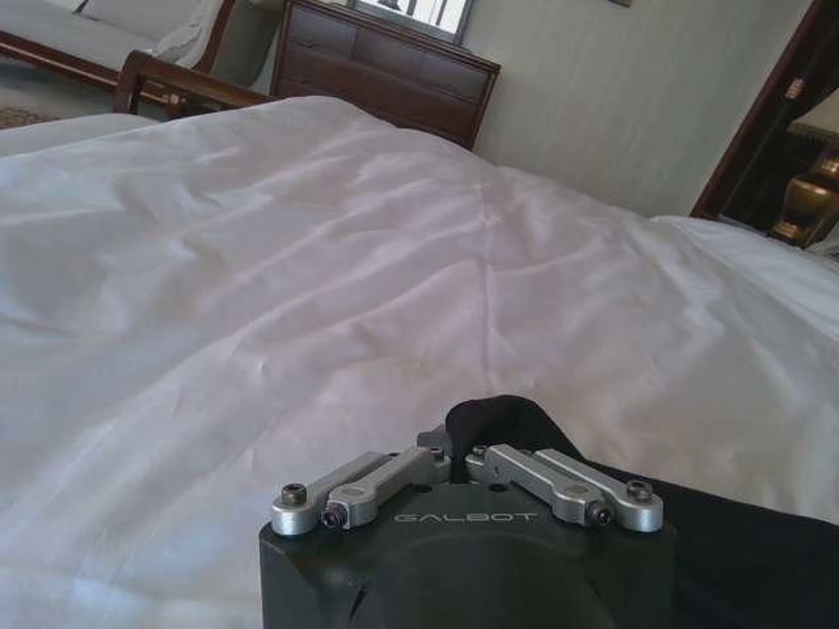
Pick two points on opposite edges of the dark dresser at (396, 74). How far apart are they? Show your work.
Physical size ~ 110.5 cm
Opposite edges: (278, 43), (487, 99)
Size in pixels = sqrt((487 - 278)**2 + (99 - 43)**2) = 216 px
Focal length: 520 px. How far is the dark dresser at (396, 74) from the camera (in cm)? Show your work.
Distance from the camera = focal length * physical size / size in pixels = 520 * 110.5 / 216 = 266.0 cm
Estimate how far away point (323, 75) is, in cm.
266.8
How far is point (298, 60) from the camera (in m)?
2.646
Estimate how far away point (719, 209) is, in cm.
316.3
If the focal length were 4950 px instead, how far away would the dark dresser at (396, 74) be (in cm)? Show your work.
Distance from the camera = focal length * physical size / size in pixels = 4950 * 110.5 / 216 = 2532.3 cm
